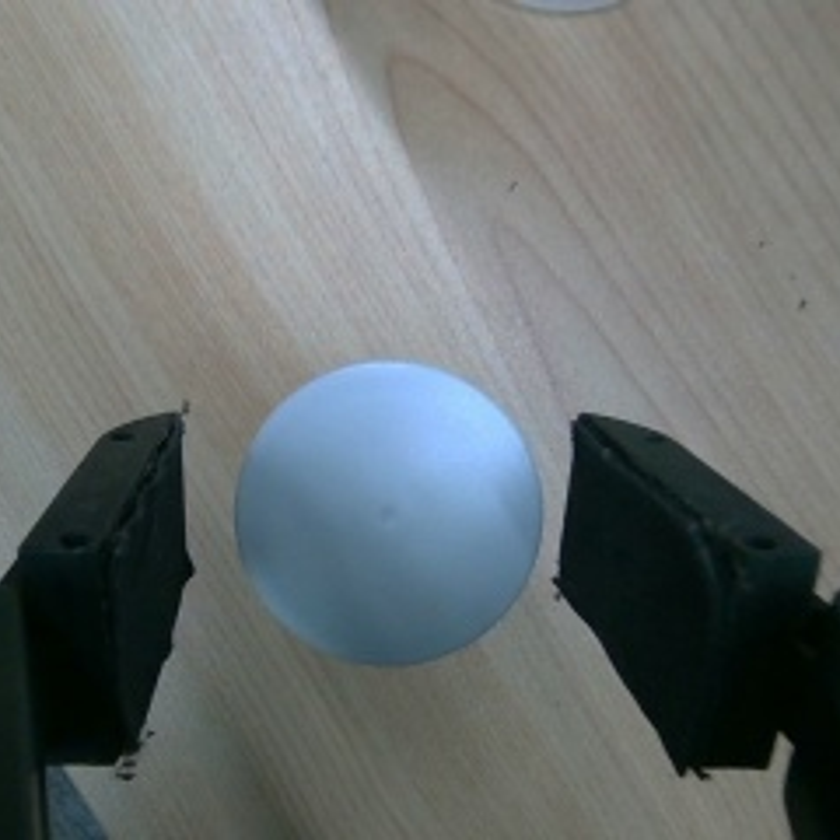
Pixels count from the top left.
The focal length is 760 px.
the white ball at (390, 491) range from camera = 9.7 cm
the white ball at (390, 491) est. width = 4.0 cm
